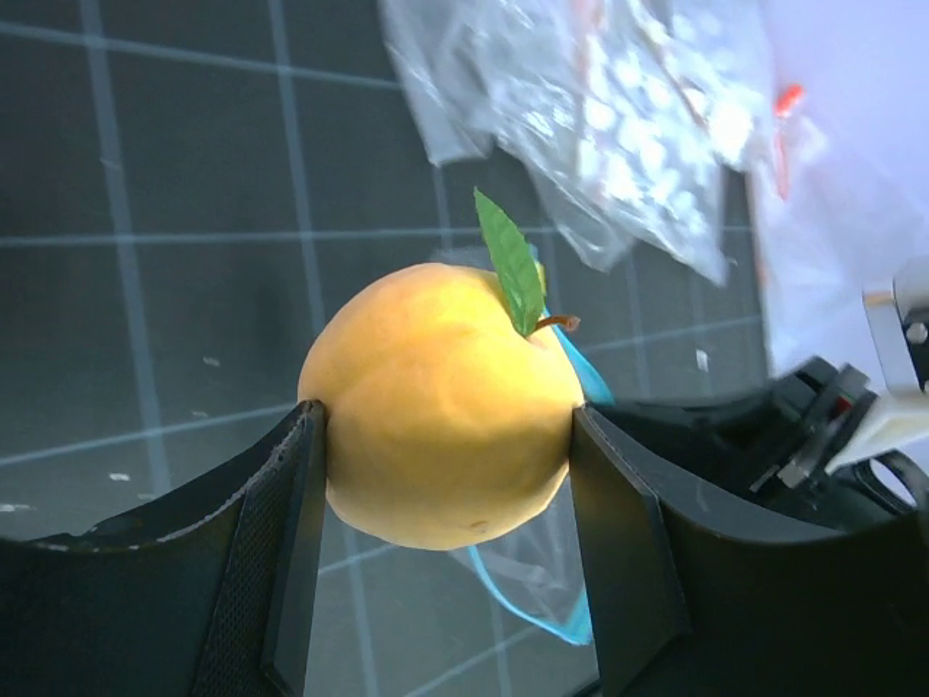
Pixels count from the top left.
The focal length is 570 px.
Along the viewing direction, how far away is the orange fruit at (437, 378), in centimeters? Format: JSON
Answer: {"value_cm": 12.8}
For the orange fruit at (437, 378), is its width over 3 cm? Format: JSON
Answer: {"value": true}
